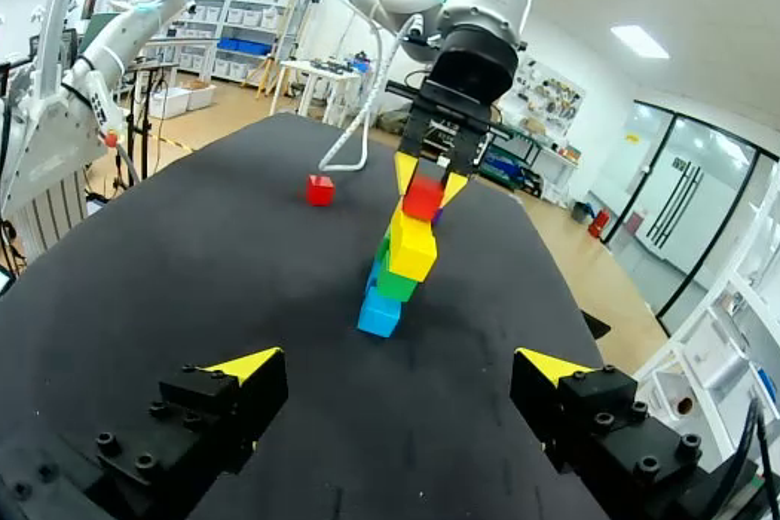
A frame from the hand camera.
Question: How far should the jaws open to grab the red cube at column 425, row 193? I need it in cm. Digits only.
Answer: 3.3

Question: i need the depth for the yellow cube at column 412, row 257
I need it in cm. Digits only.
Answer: 25.0

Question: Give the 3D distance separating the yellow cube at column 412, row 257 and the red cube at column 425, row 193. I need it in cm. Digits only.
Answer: 6.4

